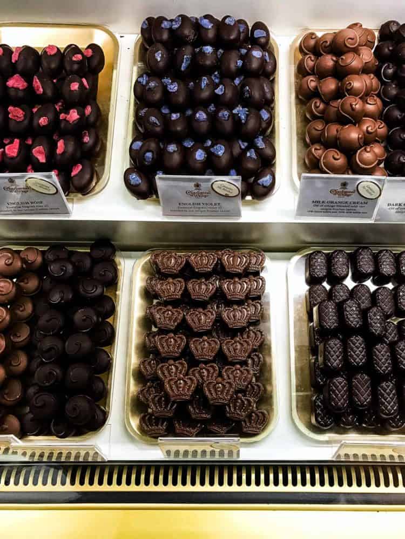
How far off is the gold tray near x=142, y=352 from the price card holder near x=339, y=196?

My estimate is 26.9 centimetres.

From the camera, how far is the price card holder near x=339, y=196?

85.6 centimetres.

Quick one: depth of the crown-shaped chocolate near x=180, y=387?

Estimated at 82.3 centimetres.

Give an estimate of the distance between the point at x=330, y=131 and the crown-shaped chocolate near x=180, y=387.

Close to 33.0 centimetres.

Could you estimate how far the gold tray near x=142, y=352 is from the camera?

It's roughly 89.3 centimetres from the lens.

At what distance from the camera does the point at x=119, y=325 appear?

Looks like 91.6 centimetres.

Let me know the depth of the point at x=379, y=101.

The point at x=379, y=101 sits about 92.8 centimetres away.

Tell me how far into the scene the point at x=357, y=425 sits, measured from the camera.

Maybe 85.0 centimetres.

